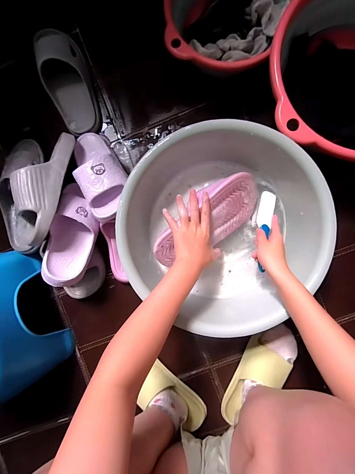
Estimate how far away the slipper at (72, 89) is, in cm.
53.9
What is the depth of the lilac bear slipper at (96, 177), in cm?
49.4
